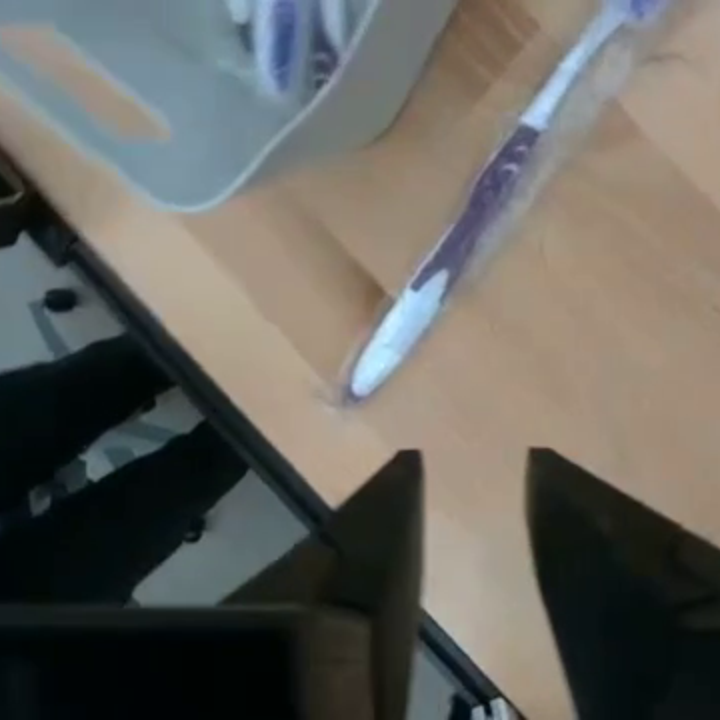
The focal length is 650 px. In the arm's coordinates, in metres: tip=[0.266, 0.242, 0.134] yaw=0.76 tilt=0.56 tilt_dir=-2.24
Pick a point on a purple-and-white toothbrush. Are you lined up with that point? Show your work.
Purple-and-white toothbrush: at (465, 229)
Spot straight below the gripper: (639, 293)
Gap right in the image ~ -0.057 m
Gap up in the image ~ 0.014 m
Image right, in the arm's axes = (cos(yaw), sin(yaw)) = (cos(0.76), sin(0.76)) = (0.725, 0.689)
Image up, in the arm's axes = (-sin(yaw), cos(yaw)) = (-0.689, 0.725)
Move = gap right * image right + gap up * image up = -0.057 * (0.725, 0.689) + 0.014 * (-0.689, 0.725) = (-0.051, -0.029) m
New position = tip + move = (0.266, 0.242) + (-0.051, -0.029) = (0.215, 0.213) m
Distance to move = sqrt((-0.051)**2 + (-0.029)**2) = 0.059 m
Lined up (within 0.02 m)? 0.059 >= 0.02, so no
